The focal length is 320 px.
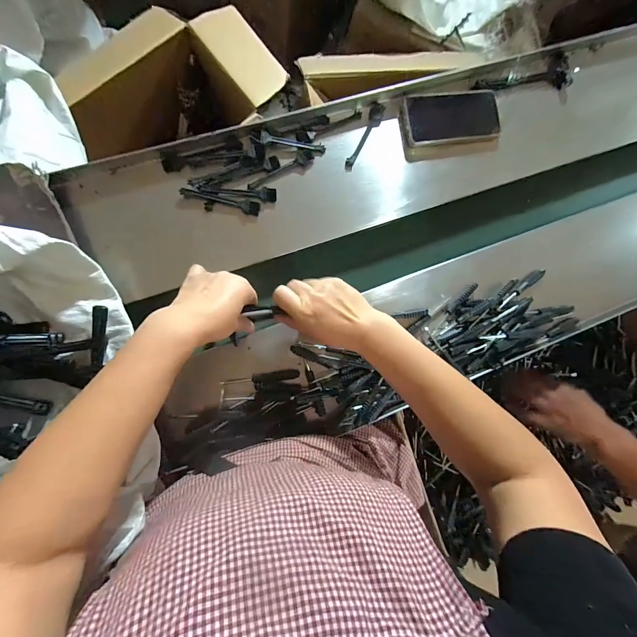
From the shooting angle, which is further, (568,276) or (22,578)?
(568,276)

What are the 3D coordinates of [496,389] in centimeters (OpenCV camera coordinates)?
(36.0, 14.5, 65.1)

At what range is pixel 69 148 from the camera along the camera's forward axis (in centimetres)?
67.8

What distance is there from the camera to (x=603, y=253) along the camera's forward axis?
2.495ft

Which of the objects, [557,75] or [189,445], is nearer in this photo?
[189,445]

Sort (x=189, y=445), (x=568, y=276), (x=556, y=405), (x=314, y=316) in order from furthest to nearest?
(x=568, y=276) > (x=556, y=405) > (x=189, y=445) > (x=314, y=316)

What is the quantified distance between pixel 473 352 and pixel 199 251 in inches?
17.78

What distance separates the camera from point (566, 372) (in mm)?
661

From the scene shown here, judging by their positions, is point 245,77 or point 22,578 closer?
point 22,578

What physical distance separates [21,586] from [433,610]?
0.258 metres

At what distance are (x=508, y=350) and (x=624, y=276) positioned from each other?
17.49 inches

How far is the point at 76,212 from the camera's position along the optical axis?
44.4 cm

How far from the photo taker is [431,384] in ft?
1.180

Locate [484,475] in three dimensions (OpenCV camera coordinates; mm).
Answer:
(172, 163, 334)

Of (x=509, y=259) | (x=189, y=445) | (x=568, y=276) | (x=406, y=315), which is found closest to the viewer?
(x=189, y=445)

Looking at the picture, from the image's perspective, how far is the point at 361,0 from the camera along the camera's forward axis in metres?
0.895

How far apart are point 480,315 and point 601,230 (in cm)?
53.0

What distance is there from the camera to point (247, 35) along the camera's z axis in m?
0.745

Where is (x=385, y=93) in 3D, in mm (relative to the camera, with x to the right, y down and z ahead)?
(104, -348, 497)

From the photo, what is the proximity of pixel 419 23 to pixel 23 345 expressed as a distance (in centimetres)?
110.8

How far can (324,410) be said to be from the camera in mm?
469

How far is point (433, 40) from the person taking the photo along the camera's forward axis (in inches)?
34.27

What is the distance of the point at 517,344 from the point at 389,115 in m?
0.419
